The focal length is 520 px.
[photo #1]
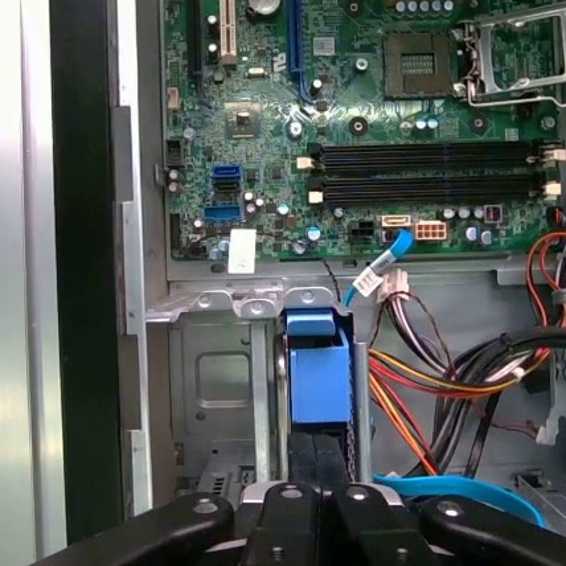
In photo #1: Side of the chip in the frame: right.
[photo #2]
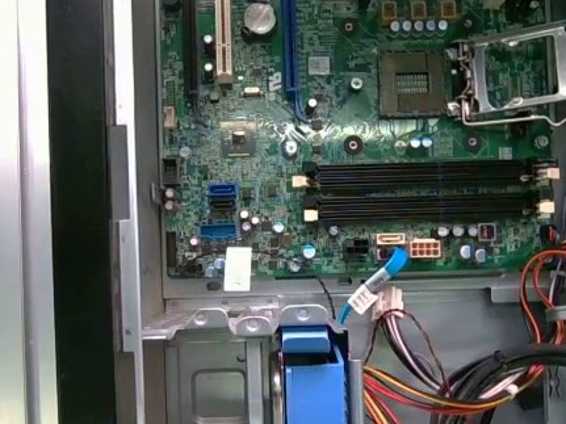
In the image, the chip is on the right.
